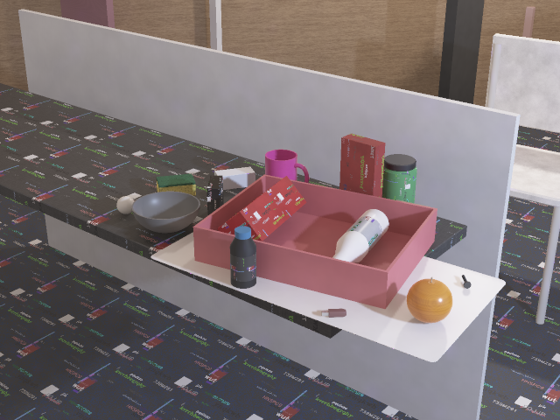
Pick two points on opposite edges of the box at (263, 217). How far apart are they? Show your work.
Real span ≈ 7.0 cm
Edge pixels: (252, 202), (273, 230)
Apparent span = √((273 − 252)² + (230 − 202)²) = 35 px
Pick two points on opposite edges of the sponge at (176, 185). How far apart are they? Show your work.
Real span ≈ 8.7 cm
Edge pixels: (157, 185), (194, 185)
Apparent span = 194 − 157 = 37 px
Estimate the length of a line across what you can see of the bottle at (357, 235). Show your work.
Real span ≈ 5.7 cm
Edge pixels: (350, 228), (371, 248)
Apparent span = √((371 − 350)² + (248 − 228)²) = 29 px
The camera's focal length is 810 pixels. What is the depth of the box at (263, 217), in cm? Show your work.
Depth = focal length × real span ÷ apparent span = 810 × 7.0 ÷ 35 = 162.0 cm
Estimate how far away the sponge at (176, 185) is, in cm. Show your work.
Depth = focal length × real span ÷ apparent span = 810 × 8.7 ÷ 37 = 190.5 cm
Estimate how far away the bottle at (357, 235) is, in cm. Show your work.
Depth = focal length × real span ÷ apparent span = 810 × 5.7 ÷ 29 = 159.2 cm
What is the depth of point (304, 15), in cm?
426.4
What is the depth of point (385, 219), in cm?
167.8
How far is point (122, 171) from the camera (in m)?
2.04
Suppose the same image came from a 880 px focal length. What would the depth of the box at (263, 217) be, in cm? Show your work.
Depth = focal length × real span ÷ apparent span = 880 × 7.0 ÷ 35 = 176.0 cm
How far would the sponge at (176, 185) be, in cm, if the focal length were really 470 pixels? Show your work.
Depth = focal length × real span ÷ apparent span = 470 × 8.7 ÷ 37 = 110.5 cm
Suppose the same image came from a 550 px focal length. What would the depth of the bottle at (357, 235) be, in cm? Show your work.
Depth = focal length × real span ÷ apparent span = 550 × 5.7 ÷ 29 = 108.1 cm
